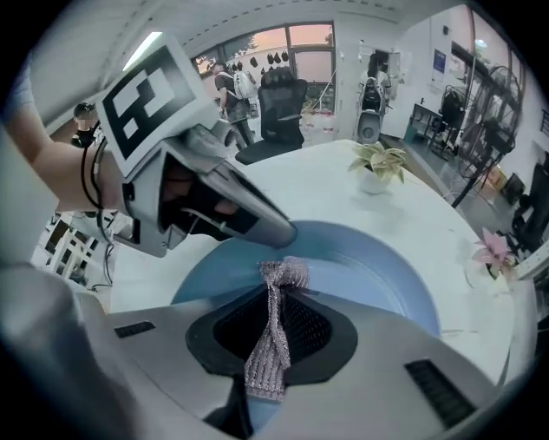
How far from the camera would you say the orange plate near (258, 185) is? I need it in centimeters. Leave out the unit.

can't see any orange plate

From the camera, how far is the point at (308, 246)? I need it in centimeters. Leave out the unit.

13.6

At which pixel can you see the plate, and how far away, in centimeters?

(369, 276), 10.9 cm

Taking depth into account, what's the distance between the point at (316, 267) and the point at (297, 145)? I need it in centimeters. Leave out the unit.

121.7

